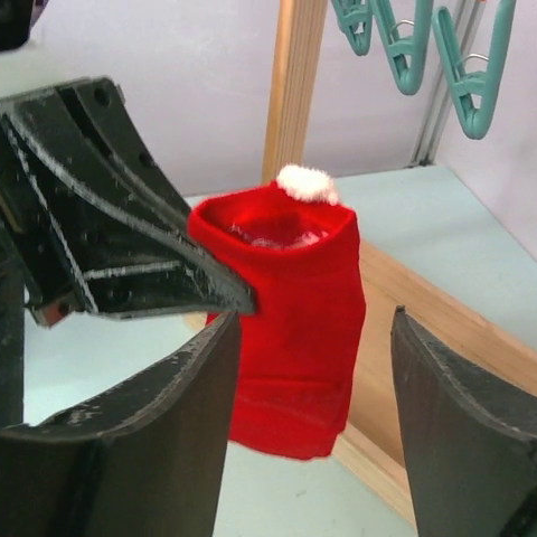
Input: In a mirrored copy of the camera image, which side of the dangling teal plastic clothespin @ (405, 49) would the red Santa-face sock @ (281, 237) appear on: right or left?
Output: right
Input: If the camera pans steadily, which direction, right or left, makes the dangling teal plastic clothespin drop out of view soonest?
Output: left
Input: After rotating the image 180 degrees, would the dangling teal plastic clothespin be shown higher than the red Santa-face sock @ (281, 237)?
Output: no
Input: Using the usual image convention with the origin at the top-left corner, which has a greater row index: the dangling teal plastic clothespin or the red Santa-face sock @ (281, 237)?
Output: the red Santa-face sock
